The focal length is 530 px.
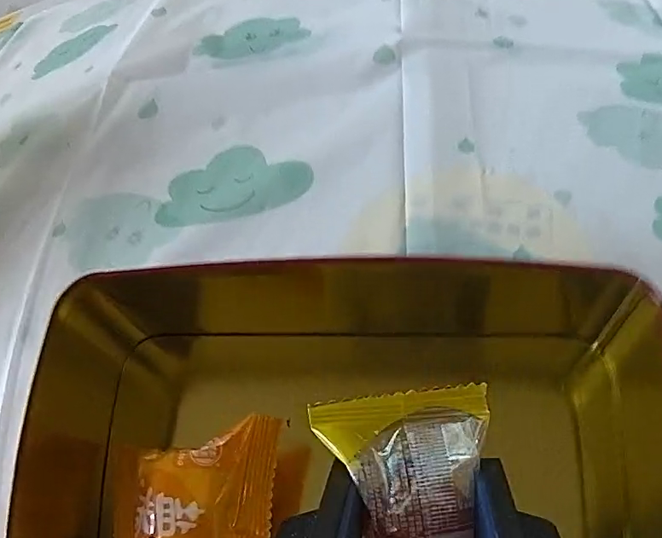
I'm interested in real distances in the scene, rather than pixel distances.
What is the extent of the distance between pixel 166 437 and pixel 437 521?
10.8 centimetres

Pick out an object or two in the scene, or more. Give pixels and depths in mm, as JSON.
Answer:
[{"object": "yellow-wrapped snack", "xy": [413, 479], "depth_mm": 103}, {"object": "gold tin", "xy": [635, 377], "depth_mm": 127}, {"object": "cloud-print tablecloth", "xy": [422, 44], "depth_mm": 262}]

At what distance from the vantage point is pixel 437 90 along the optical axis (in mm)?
240

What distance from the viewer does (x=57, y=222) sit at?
9.32 inches

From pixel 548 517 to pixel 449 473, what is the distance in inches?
2.47

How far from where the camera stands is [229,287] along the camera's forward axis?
0.489 feet

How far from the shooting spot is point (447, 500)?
3.93 inches

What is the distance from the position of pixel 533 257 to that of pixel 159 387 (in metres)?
0.146

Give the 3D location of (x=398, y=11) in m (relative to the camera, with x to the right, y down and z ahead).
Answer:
(0.034, -0.154, 0.284)

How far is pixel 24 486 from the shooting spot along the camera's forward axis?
0.121 metres

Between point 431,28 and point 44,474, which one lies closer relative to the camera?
point 44,474

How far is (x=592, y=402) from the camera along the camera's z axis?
0.493ft

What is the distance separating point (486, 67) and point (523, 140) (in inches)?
2.17

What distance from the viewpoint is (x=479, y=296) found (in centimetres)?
14.3

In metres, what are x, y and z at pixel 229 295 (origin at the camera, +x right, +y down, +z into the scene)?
(-0.030, 0.007, 0.154)

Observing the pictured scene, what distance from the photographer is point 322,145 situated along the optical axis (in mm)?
231

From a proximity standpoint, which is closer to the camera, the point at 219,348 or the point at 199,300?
the point at 199,300
